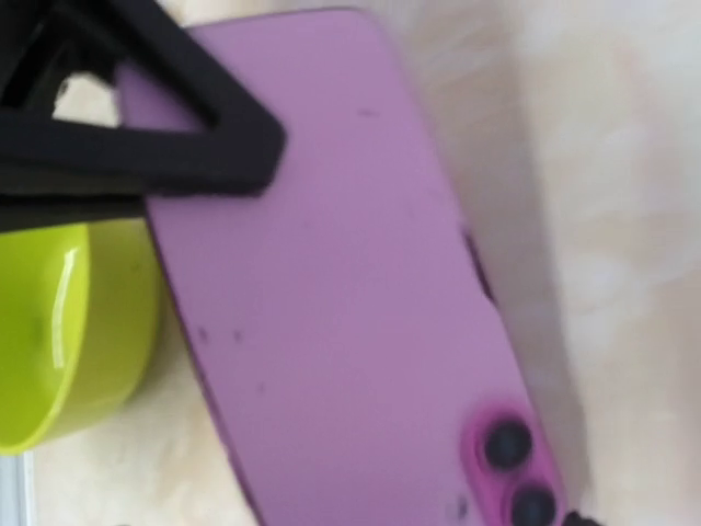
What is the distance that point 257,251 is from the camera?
0.365 ft

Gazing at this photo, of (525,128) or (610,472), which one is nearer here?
(610,472)

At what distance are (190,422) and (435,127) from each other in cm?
13.8

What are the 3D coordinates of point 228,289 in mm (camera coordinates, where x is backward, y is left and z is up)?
(-108, 23, -5)

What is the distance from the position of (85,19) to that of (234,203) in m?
0.053

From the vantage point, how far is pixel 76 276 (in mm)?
244

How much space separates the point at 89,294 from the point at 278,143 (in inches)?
3.71

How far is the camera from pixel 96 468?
229 mm

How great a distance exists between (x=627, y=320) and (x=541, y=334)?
0.022 m

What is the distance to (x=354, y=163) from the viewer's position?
12.2cm

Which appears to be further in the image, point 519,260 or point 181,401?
point 181,401

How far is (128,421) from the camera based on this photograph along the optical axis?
222mm

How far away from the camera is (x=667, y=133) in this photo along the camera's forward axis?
13.2 centimetres

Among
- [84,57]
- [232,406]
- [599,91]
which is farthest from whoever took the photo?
[599,91]

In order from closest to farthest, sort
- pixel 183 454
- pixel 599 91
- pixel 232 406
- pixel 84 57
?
1. pixel 232 406
2. pixel 84 57
3. pixel 599 91
4. pixel 183 454

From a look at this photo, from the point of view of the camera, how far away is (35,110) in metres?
0.120

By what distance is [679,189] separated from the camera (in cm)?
12.9

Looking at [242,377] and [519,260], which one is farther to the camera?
[519,260]

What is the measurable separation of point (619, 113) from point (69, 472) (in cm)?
26.7

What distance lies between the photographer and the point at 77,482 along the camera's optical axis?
235mm

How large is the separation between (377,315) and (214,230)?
3.7cm

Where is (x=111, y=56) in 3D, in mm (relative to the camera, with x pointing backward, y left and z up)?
(-115, 52, 46)

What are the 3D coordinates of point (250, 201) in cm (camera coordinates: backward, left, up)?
(-11.3, 1.9, 1.3)
